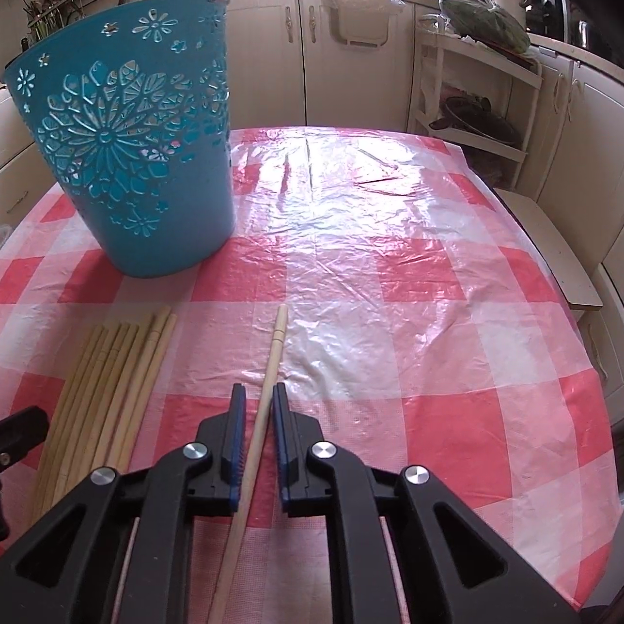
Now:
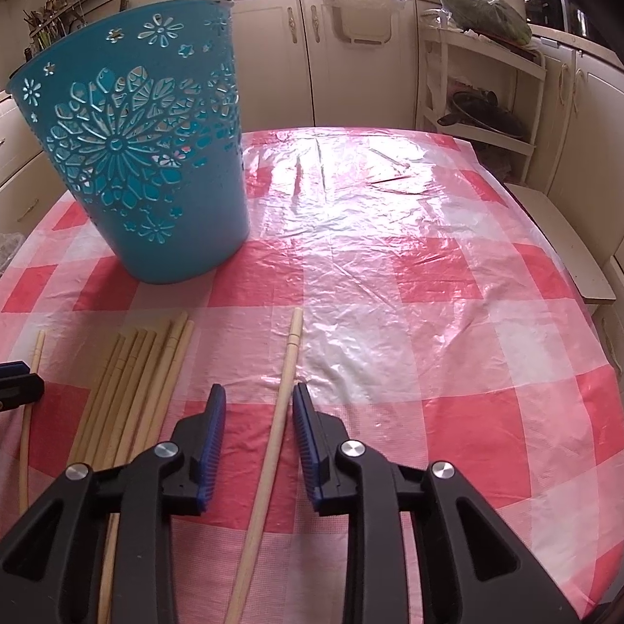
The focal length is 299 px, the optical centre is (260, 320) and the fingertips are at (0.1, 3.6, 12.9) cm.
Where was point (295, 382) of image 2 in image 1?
[278, 378]
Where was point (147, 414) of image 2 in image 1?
[128, 407]
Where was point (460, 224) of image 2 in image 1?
[446, 226]
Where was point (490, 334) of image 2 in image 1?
[472, 335]
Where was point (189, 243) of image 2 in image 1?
[174, 238]
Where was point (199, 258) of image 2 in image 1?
[183, 252]
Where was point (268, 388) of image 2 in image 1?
[248, 383]
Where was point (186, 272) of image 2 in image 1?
[171, 266]
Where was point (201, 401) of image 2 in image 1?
[182, 395]
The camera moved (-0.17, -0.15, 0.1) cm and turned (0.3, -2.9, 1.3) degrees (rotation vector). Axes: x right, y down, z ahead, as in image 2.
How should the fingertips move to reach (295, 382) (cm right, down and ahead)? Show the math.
Match in image 1: (278, 378)
Lens distortion: small
With the camera's turn undone = (278, 378) rotated by (-0.3, 2.9, -1.3) degrees = (295, 379)
Shift in y = 379 - 382 = -3 px, too small to triangulate
Depth ≈ 13.5 cm
Right of the camera = (x - centre x) × depth / focal length = (295 - 260) × 13.5 / 299 = 1.6 cm
Down from the camera = (y - centre y) × depth / focal length = (382 - 320) × 13.5 / 299 = 2.8 cm
From the fingertips = (right, down, depth) - fingertips = (1.6, 2.8, 13.5) - (0.1, 3.6, 12.9) = (1.5, -0.8, 0.6) cm
Would closing now pinch that exact spot? maybe
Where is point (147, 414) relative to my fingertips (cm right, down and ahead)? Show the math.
Match in image 1: (128, 407)
Lens distortion: too large to triangulate
Depth ≈ 13.5 cm
Right of the camera ≈ -5.6 cm
Down from the camera ≈ 4.6 cm
From the fingertips = (right, down, depth) - fingertips = (-5.6, 4.6, 13.5) - (0.1, 3.6, 12.9) = (-5.7, 1.0, 0.6) cm
Would closing now pinch that exact spot? no
